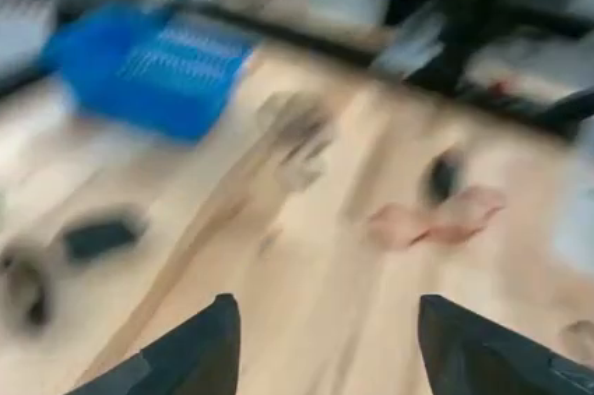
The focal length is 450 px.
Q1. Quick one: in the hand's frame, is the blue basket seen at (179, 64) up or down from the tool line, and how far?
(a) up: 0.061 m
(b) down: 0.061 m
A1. a

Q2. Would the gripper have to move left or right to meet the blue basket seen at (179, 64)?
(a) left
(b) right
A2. a

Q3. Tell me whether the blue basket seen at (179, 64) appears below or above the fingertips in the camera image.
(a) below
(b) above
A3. b

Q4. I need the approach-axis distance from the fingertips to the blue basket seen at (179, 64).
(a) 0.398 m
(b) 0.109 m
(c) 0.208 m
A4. a

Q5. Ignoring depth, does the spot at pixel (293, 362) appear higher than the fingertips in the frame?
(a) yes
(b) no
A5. b

